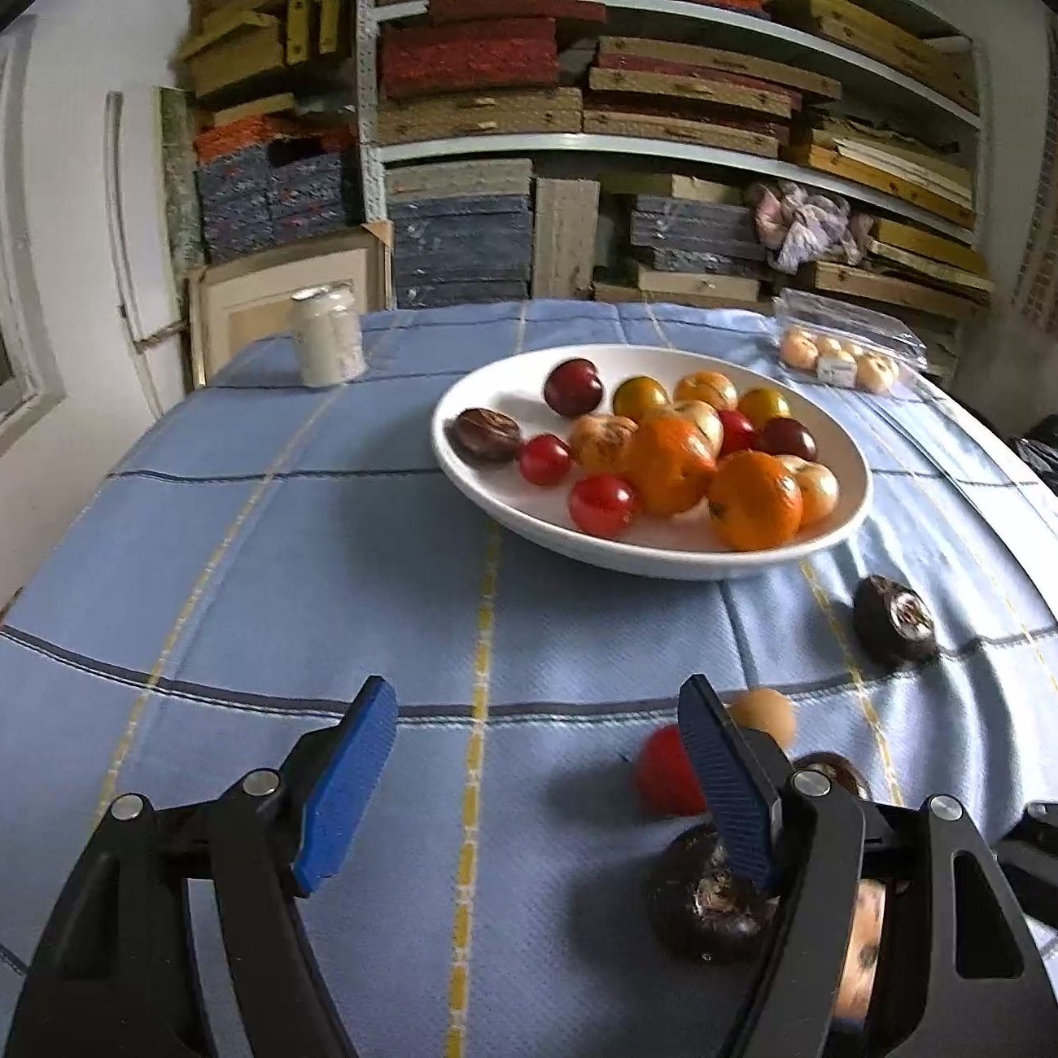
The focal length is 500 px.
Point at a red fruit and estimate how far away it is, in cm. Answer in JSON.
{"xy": [669, 788], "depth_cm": 13.4}
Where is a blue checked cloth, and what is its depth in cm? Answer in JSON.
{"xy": [281, 545], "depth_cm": 24.7}
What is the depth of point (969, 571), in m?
0.226
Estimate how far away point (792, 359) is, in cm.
45.1
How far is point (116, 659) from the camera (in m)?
0.181
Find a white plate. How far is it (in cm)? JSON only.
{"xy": [493, 383], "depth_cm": 32.6}
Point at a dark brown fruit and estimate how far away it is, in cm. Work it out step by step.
Position in the image: (484, 435)
Endpoints: (448, 432), (522, 439)
Span in the image = sqrt((522 - 448)^2 + (439 - 432)^2) = 74 px
Actual span: about 4.0 cm
Depth = focal length * actual span / span in the image = 500 * 4.0 / 74 = 27.0 cm
